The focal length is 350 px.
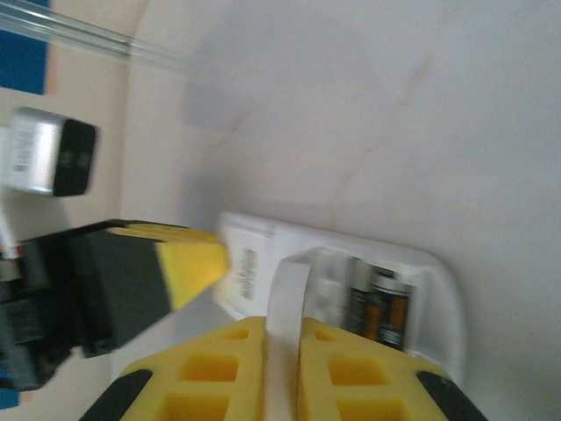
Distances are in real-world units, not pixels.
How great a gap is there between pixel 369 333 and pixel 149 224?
0.16m

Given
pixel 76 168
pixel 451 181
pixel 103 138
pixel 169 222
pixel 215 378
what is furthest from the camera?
pixel 103 138

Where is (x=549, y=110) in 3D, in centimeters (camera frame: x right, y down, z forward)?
(6.4, -2.4, 8.1)

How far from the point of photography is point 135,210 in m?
0.50

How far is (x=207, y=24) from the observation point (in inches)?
11.42

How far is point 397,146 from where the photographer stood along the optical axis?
0.385 feet

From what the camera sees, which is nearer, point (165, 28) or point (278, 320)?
point (278, 320)

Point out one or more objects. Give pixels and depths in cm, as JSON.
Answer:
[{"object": "cover", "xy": [287, 282], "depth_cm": 8.6}, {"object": "batteries", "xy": [379, 309], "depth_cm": 10.2}]

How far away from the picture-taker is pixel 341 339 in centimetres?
7.7

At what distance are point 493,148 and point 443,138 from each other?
0.01 m

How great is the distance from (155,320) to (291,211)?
85mm

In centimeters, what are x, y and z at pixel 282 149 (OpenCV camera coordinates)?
(0.2, -3.1, 17.8)

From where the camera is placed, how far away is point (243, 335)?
8.1 centimetres

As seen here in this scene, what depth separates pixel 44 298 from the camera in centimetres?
15.4

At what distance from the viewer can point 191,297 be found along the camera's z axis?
0.17 m

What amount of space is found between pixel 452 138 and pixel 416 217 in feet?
0.09

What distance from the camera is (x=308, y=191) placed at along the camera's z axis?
0.16 metres
